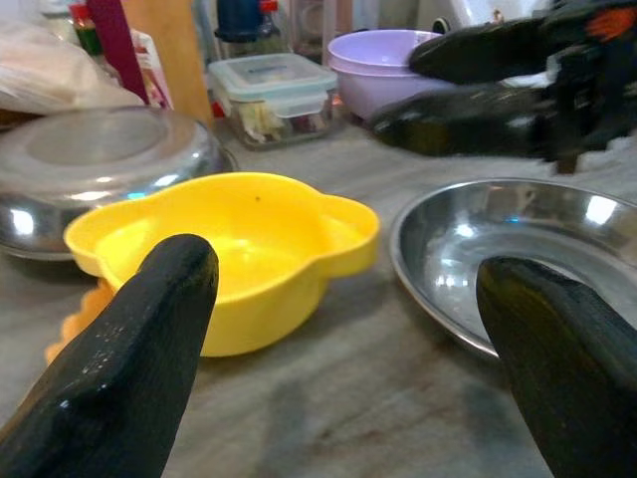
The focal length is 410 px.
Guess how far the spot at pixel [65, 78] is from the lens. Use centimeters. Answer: It's 31.6 centimeters away.
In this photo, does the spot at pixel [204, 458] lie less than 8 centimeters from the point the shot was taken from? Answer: No.
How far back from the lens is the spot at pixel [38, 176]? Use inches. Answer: Estimated at 9.5 inches.
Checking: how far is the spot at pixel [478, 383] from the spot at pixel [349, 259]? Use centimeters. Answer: Estimated: 8.0 centimeters.
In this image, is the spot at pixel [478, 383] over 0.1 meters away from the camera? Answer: Yes.
